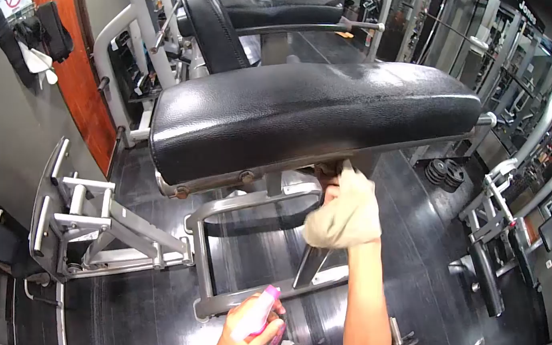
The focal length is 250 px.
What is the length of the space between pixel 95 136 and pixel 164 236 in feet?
4.091

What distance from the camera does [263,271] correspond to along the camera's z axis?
1.422 m

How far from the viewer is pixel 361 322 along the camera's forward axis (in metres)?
0.316

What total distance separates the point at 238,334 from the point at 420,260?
5.908ft

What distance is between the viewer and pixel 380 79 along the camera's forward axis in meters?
0.296

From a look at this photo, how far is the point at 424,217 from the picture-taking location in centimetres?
188.8

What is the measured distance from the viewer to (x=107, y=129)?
1.674 meters

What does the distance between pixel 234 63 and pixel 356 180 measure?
0.296 m

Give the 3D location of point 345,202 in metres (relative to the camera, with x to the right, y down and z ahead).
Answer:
(0.097, 0.040, 0.333)

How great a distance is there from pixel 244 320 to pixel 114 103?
2025 mm

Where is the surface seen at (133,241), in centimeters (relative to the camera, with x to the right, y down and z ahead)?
(-75.0, 35.1, 110.0)

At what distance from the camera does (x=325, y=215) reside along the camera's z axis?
345mm

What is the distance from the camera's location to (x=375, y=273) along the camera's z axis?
333 millimetres

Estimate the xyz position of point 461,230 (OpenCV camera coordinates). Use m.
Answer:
(1.790, 0.505, 1.819)

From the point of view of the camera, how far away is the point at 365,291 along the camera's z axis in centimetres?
32.6

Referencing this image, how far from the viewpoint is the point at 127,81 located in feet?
6.175

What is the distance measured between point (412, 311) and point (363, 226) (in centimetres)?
154.8
